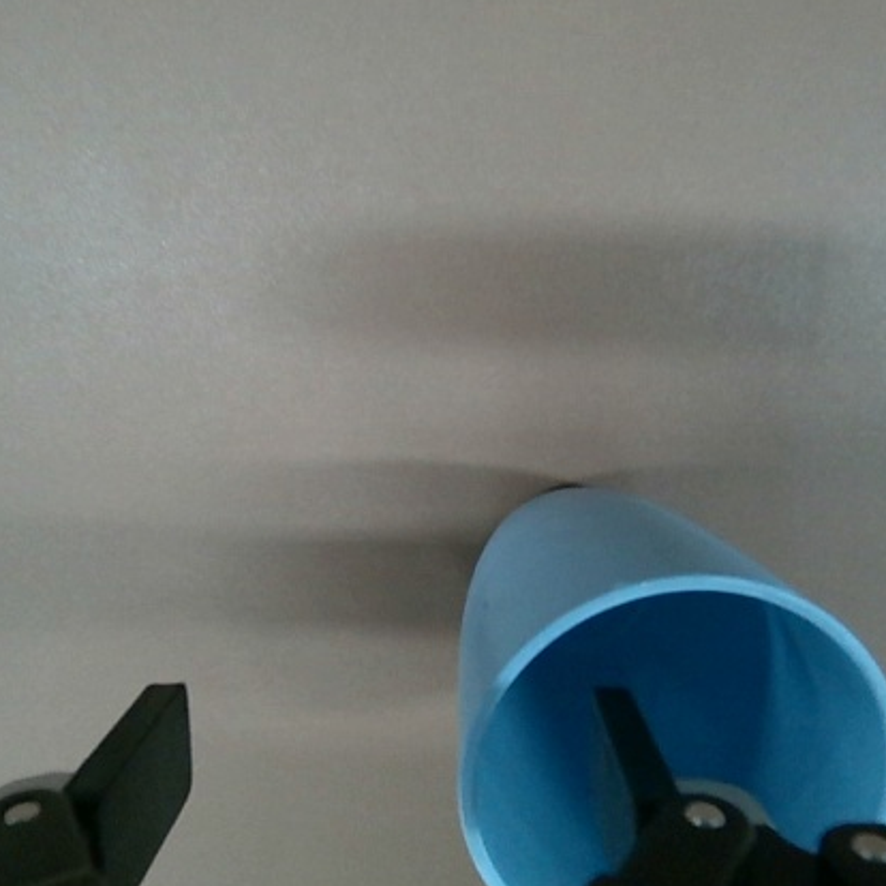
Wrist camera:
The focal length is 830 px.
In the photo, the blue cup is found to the right of the gripper.
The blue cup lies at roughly 133 millimeters from the camera.
